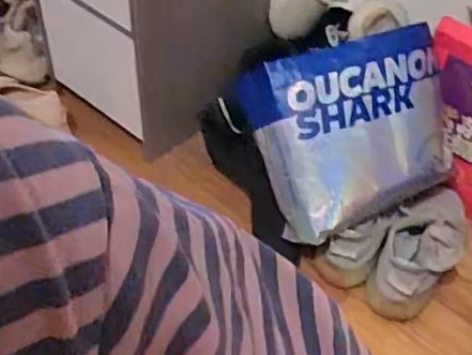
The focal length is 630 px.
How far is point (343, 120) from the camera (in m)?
0.933
